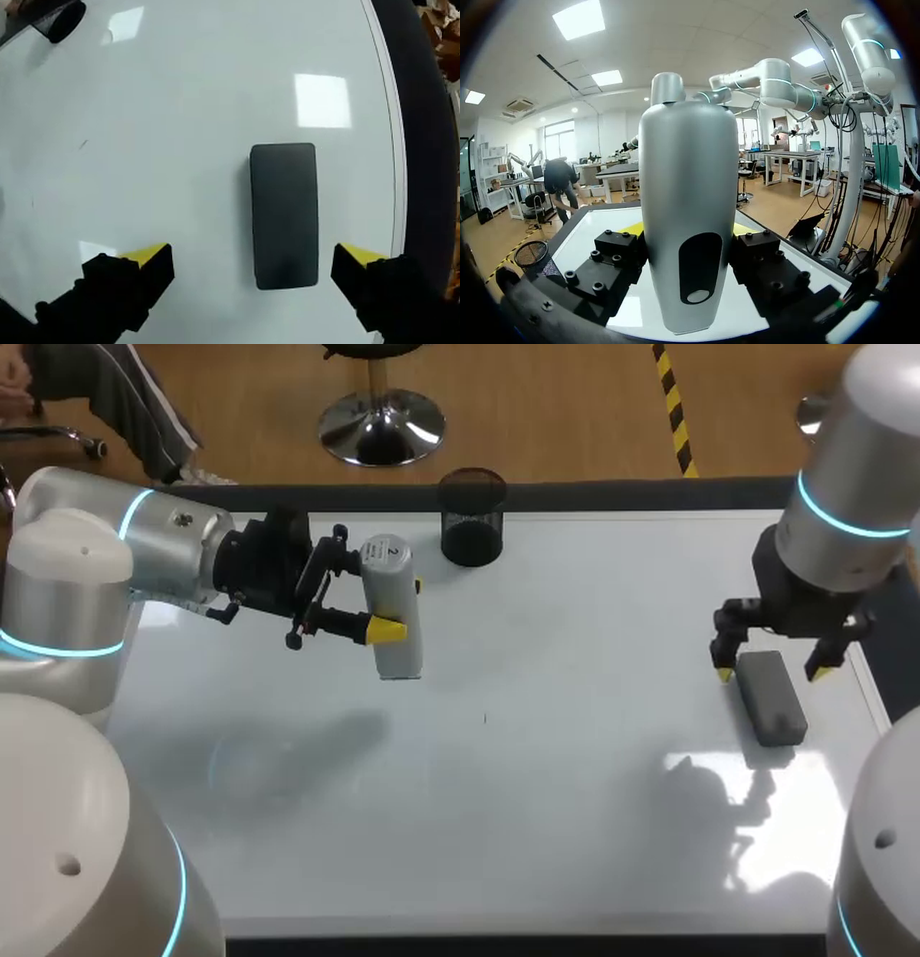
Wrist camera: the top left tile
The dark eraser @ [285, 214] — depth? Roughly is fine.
15 centimeters.
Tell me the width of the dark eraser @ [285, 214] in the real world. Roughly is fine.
5 centimeters.
